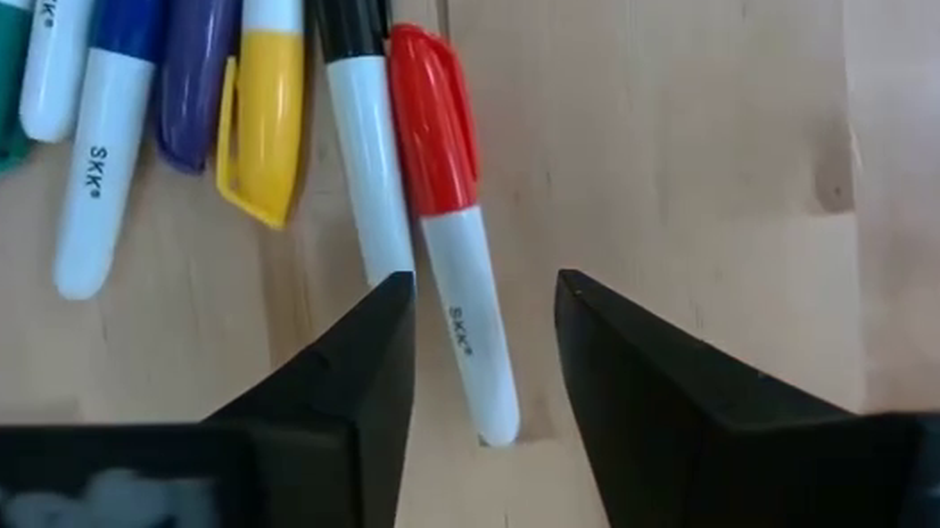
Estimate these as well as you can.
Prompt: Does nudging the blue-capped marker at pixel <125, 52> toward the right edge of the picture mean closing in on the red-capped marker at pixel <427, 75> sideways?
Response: yes

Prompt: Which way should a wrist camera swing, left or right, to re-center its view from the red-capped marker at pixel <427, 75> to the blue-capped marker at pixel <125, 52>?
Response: left

